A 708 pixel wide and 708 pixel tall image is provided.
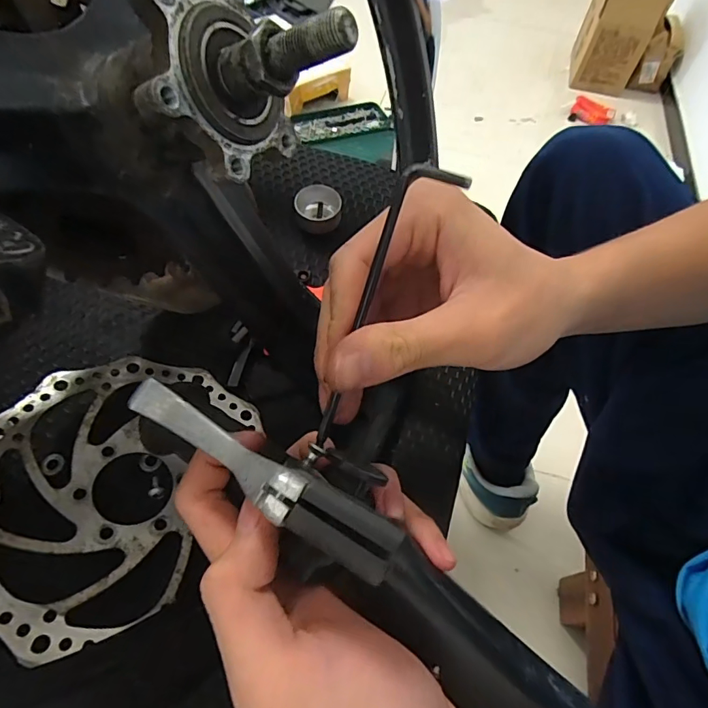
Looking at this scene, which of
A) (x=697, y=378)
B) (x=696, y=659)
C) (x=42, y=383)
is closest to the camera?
(x=42, y=383)

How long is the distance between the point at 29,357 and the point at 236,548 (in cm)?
22.0

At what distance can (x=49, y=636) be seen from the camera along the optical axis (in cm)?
19.6

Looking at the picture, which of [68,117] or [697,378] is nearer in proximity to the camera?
[68,117]

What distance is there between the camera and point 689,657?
0.301 m

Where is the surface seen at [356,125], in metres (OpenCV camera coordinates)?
(0.007, -0.576, 1.156)

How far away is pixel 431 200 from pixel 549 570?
654 millimetres

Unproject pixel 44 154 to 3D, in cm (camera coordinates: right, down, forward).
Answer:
(-9.1, -5.9, 13.5)

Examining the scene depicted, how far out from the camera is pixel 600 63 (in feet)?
4.097

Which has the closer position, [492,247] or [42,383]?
[492,247]

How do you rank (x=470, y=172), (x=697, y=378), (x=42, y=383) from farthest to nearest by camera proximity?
(x=470, y=172) > (x=697, y=378) > (x=42, y=383)

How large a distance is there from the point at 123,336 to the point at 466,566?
555 mm

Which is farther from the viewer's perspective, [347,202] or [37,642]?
[347,202]

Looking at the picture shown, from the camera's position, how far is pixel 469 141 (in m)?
1.197

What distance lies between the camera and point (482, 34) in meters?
1.484

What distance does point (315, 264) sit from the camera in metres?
0.341

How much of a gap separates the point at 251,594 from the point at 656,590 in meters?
0.332

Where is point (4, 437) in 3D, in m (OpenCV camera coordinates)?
(-0.175, 0.042, 0.230)

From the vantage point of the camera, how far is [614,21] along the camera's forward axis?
45.95 inches

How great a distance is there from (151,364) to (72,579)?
11.9cm

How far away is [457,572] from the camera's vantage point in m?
0.638

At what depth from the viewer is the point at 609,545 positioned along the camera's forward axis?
0.355 m

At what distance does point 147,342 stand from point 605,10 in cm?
142.7
